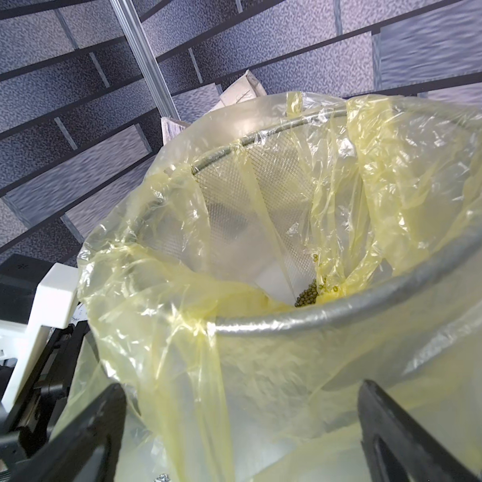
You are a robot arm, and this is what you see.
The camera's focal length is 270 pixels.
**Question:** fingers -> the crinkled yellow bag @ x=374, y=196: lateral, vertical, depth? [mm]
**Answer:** 116 millimetres to the right, 18 millimetres up, 162 millimetres forward.

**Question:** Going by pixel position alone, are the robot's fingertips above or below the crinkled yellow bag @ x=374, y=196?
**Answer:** Below.

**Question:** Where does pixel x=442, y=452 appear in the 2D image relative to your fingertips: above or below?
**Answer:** Below.

